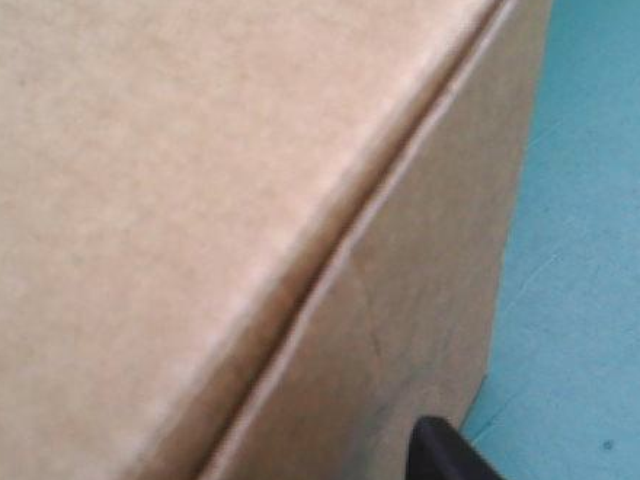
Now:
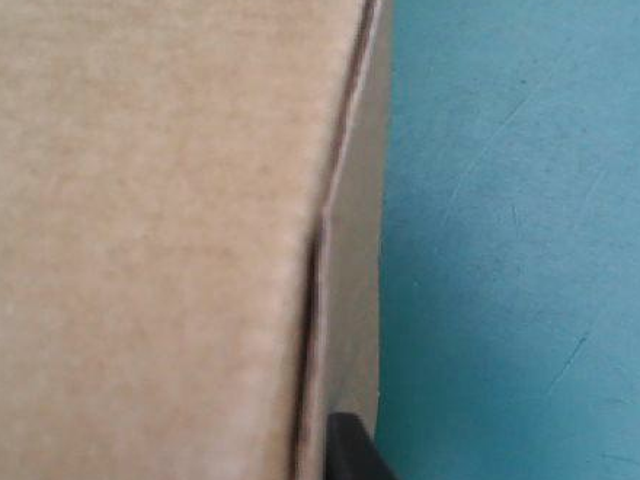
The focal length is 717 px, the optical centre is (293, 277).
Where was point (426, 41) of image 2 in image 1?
hidden
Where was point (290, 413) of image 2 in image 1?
moved
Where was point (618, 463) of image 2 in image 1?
out of view
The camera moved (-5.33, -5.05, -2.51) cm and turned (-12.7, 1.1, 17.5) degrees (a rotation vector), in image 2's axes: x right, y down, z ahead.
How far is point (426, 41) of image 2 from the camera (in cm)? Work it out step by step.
In image 1: hidden, so can't triangulate
Depth ≈ 30.2 cm
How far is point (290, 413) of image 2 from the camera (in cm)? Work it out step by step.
In image 1: it moved, so can't triangulate
Depth ≈ 9.1 cm
